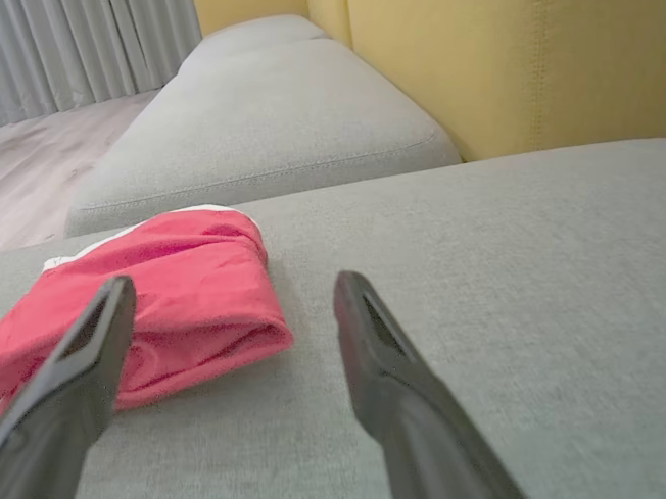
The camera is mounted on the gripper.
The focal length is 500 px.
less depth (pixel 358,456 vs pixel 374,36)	Pixel 358,456
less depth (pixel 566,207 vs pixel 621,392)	Pixel 621,392
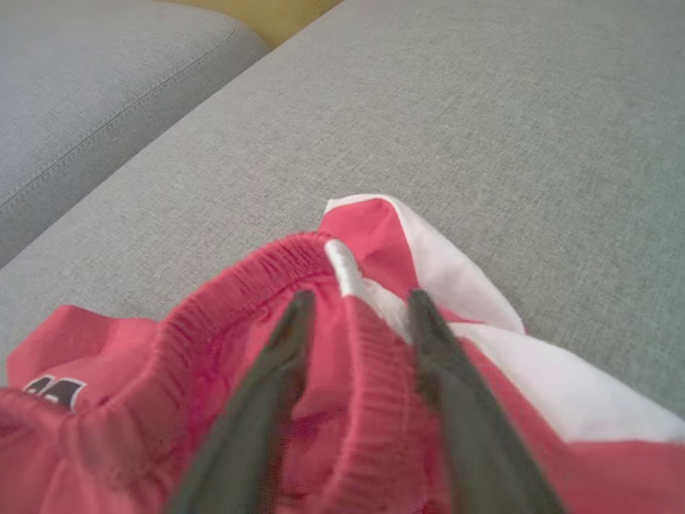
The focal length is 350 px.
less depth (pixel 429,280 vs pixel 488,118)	Pixel 429,280
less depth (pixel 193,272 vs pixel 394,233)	Pixel 394,233
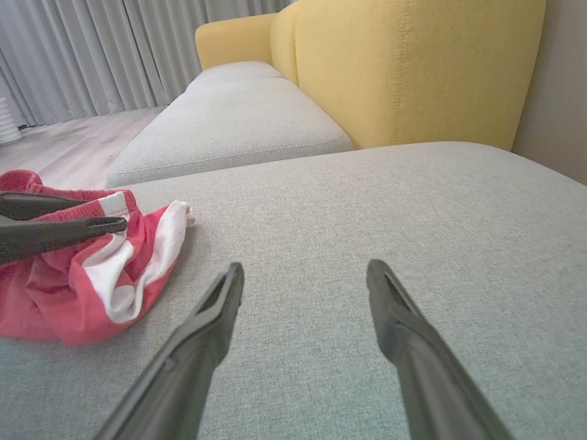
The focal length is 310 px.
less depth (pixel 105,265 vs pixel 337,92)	Pixel 105,265
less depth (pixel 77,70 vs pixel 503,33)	Pixel 503,33
